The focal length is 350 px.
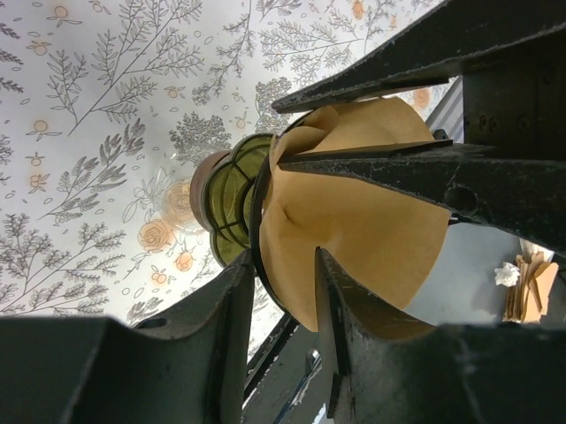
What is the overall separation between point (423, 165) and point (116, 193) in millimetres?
270

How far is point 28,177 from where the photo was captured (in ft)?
0.855

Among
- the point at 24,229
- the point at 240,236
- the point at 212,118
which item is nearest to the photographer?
the point at 240,236

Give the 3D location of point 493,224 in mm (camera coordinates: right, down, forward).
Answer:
(53, 3, 88)

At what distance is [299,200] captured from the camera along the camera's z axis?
6.01 inches

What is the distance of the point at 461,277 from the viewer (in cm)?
63.3

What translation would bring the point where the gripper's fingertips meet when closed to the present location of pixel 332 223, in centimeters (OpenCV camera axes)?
(2.2, -1.5, 1.2)

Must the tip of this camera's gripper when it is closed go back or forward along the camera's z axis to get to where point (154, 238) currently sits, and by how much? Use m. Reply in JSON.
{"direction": "forward", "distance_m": 0.169}

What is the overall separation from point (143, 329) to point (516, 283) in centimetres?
83.0

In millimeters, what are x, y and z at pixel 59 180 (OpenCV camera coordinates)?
(-181, -26, 272)

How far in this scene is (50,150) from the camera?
0.875 ft

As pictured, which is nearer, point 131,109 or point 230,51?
point 131,109

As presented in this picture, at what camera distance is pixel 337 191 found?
15.8 centimetres

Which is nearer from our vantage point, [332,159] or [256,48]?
[332,159]

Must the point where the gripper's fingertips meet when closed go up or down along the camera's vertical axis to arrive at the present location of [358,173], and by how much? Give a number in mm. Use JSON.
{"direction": "up", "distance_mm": 33}

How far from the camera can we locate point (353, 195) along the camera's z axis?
6.31 inches

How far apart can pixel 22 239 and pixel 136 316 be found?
112 millimetres

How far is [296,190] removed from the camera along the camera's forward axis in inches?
5.96

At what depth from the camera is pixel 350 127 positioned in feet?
0.497

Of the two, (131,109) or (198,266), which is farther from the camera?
(198,266)

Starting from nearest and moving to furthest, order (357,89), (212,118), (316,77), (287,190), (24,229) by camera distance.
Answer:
(357,89) → (287,190) → (24,229) → (212,118) → (316,77)

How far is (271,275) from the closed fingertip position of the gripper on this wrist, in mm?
9

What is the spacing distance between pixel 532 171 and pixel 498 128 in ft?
0.173

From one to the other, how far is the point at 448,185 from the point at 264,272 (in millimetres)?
85

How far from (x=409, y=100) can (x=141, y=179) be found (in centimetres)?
38.8

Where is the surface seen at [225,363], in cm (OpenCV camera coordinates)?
(-1.4, 3.3, 7.6)

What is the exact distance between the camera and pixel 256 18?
35.3cm
